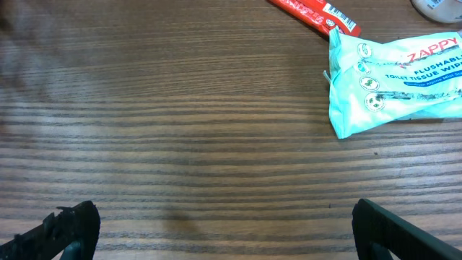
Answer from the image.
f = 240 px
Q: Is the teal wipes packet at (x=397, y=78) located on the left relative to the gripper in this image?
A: no
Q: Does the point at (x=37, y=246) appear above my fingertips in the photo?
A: no
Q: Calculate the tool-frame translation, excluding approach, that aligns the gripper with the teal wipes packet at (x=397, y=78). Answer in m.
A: right: 0.125; up: 0.031
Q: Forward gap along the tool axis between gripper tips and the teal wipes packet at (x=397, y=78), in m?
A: 0.103
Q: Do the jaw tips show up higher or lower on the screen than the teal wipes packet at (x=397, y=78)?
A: lower
